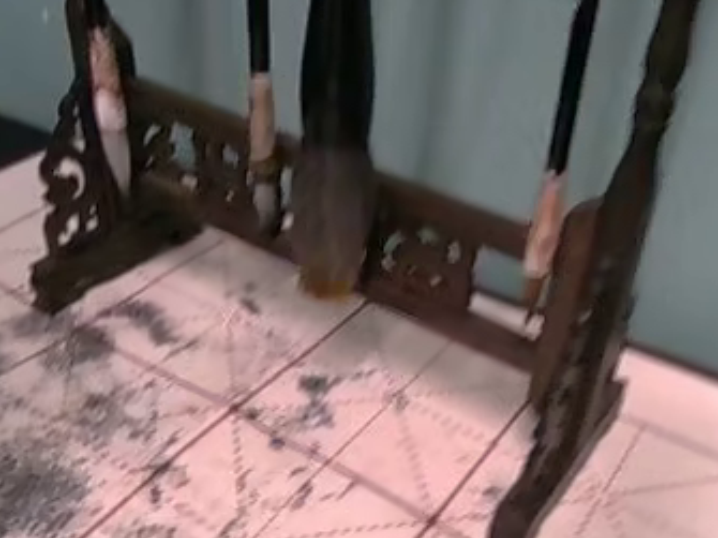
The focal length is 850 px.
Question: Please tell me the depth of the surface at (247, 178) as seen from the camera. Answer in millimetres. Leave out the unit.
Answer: 373

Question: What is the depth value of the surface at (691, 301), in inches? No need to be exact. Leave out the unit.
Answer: 15

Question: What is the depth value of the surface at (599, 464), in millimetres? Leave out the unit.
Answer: 341

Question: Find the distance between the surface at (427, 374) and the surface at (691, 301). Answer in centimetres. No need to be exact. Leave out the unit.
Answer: 13

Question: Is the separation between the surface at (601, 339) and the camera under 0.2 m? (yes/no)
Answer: No

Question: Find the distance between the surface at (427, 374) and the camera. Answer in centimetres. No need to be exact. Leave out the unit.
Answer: 39

